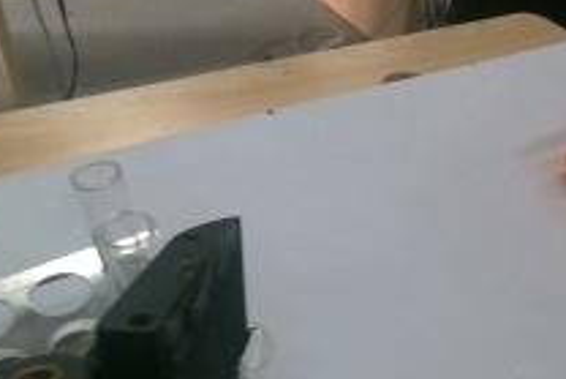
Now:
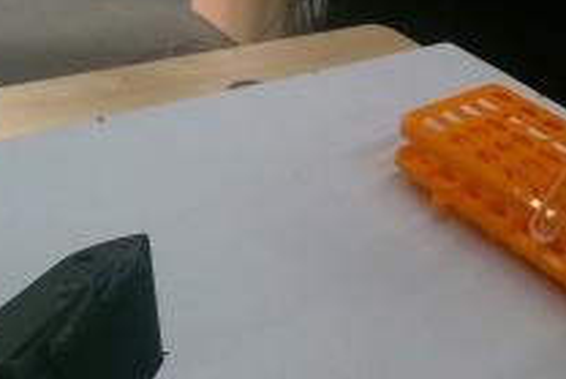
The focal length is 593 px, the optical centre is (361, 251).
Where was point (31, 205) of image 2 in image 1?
[214, 196]
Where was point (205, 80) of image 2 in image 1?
[361, 72]
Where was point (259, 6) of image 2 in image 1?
out of view
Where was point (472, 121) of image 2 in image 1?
out of view
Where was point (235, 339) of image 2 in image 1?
[415, 342]
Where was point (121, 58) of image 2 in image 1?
[249, 46]
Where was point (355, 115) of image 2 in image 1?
[516, 110]
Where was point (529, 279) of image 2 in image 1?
out of view
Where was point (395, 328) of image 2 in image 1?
out of view
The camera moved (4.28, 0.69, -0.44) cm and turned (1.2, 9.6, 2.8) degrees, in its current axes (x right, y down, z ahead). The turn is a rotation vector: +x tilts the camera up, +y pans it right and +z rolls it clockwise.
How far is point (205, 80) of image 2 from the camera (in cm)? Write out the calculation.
Same point in image 1: (361, 72)
Lens distortion: small
Without the rotation = (361, 72) rotated by (-1.2, -9.6, -2.8) degrees = (252, 86)
Parallax in x = 252 - 205 = 47 px
Pixels from centre = 252 - 361 = -109 px
Depth = (focal length * move right - pixels from centre * move ahead) / parallax = (593 * 4.28 - (-109) * (-0.44)) / 47 = (2538.04 - 47.96) / 47 = 2490.08 / 47 = 53.0 cm
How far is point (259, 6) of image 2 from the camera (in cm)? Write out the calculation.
Same point in image 1: out of view, so can't triangulate
Depth by eye ~ 190.4 cm
